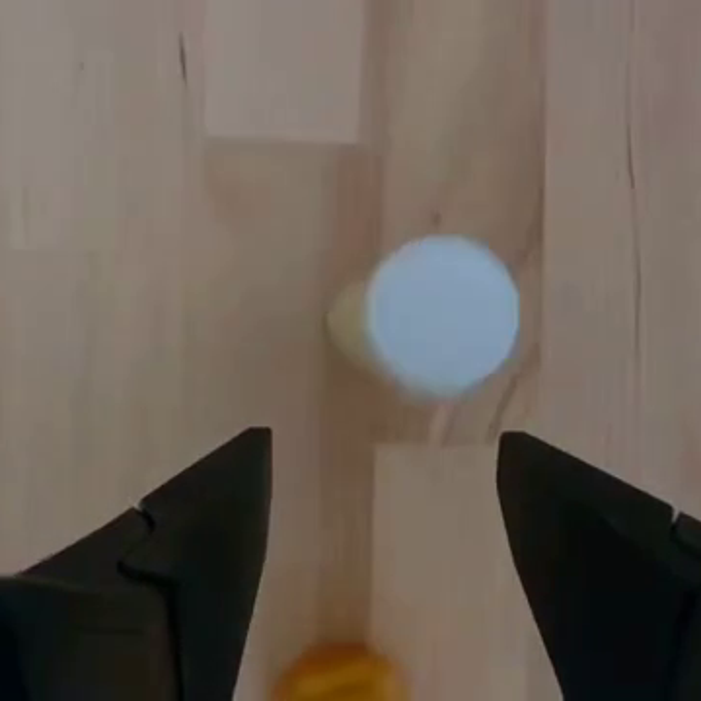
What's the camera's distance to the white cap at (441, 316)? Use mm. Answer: 105 mm
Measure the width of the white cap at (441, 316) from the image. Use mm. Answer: 26 mm
